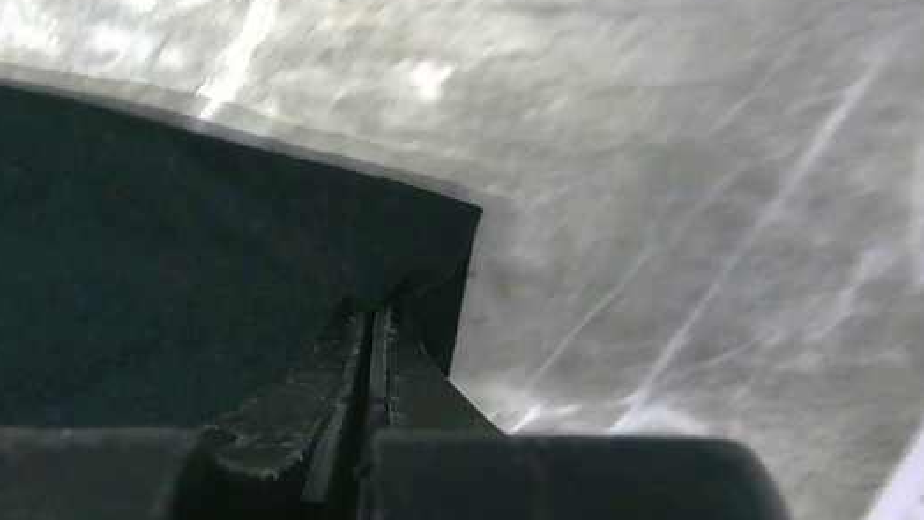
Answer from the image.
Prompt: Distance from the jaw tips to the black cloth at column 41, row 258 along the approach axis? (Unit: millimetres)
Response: 11 mm

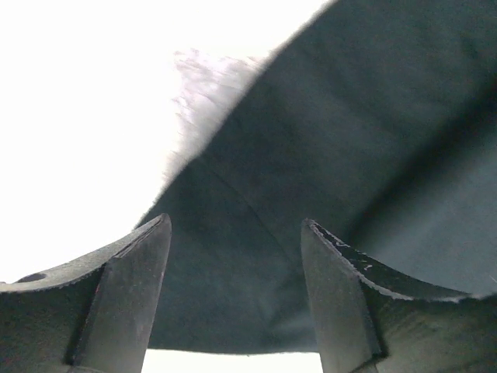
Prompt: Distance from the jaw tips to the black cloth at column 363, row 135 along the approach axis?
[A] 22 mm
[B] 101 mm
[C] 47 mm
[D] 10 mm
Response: C

